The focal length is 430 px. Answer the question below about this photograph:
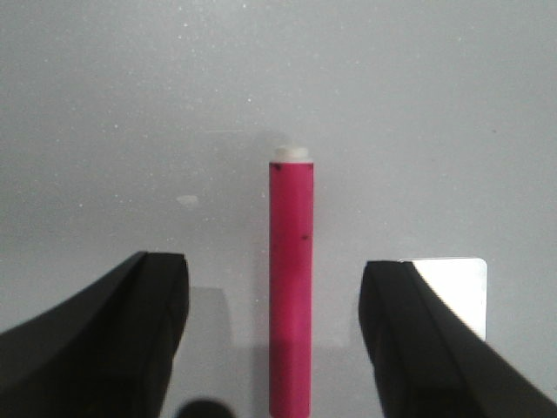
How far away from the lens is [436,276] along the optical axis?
0.166 meters

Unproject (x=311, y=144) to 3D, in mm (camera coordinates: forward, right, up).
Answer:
(161, 12, 17)

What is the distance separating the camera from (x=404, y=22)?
15.8 centimetres

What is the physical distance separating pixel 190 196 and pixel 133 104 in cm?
4.0

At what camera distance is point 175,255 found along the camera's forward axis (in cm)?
11.0

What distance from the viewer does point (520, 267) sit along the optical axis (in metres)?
0.167

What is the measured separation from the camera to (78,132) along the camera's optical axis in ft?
0.520

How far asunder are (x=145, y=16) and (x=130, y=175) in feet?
0.191

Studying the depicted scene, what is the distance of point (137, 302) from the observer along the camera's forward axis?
0.089 m

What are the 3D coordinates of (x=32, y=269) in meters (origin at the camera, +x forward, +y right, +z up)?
(0.162, -0.093, -0.030)

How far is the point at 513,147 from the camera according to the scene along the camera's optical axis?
0.534ft

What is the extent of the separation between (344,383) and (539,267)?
3.47 inches

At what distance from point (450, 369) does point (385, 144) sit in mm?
100

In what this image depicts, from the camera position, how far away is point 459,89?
0.160 meters

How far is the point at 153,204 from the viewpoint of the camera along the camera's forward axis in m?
0.161

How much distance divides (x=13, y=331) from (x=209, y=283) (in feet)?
0.306

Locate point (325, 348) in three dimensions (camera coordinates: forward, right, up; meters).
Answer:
(0.167, 0.018, -0.062)
